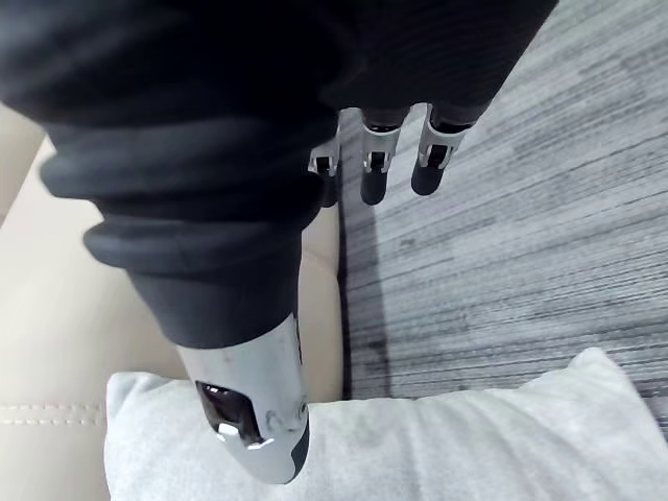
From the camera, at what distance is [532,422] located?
0.816 feet

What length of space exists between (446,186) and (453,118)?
366mm

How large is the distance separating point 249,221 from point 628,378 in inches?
13.86

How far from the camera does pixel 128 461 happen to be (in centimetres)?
21.7

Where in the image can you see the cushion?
[458,438]

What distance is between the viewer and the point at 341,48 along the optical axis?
5.1 cm

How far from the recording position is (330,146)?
0.451 feet

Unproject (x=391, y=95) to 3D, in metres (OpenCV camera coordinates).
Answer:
(0.016, -0.040, 0.074)

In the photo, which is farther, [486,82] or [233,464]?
[233,464]

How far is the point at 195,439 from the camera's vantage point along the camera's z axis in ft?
0.704

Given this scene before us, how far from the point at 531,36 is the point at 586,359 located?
31.9 centimetres

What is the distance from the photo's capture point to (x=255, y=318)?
2.58 inches

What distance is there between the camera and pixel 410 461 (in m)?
0.210

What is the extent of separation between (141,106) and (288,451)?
86mm

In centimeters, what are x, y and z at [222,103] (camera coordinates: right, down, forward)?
(-1.4, -2.2, 4.3)

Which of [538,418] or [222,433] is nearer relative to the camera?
[222,433]

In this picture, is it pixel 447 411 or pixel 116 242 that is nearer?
pixel 116 242

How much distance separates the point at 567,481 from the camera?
0.694ft
